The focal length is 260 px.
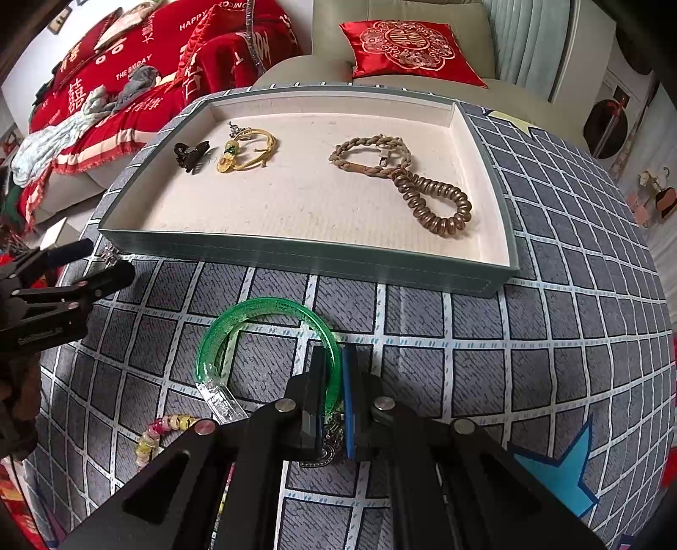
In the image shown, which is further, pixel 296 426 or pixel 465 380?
pixel 465 380

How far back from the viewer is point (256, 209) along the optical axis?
0.17 metres

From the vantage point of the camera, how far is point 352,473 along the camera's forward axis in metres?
0.10

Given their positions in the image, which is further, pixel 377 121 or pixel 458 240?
pixel 377 121

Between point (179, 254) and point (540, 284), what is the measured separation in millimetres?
250

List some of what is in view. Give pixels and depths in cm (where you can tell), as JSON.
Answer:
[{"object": "bronze coil tie", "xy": [440, 203]}, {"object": "green bangle", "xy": [262, 343]}, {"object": "braided bracelet", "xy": [370, 157]}, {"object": "dark metal ornament", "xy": [328, 444]}, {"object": "pastel bead bracelet", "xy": [161, 432]}, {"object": "tray", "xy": [296, 258], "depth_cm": 13.6}]

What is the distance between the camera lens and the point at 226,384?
124mm

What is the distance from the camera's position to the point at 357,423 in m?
0.07

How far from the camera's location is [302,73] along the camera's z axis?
47.7 cm

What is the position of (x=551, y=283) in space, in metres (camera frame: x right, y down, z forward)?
(0.160, -0.004, 0.140)

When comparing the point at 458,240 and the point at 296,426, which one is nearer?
the point at 296,426

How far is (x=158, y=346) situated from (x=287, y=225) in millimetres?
115

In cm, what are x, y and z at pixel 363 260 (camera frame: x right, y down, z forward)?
(1.6, -1.4, 12.7)

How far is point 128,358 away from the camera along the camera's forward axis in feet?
0.43

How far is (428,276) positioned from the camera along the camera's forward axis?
0.13 metres

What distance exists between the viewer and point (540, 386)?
11.0 cm

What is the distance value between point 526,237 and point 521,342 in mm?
88

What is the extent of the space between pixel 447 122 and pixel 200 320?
0.29m
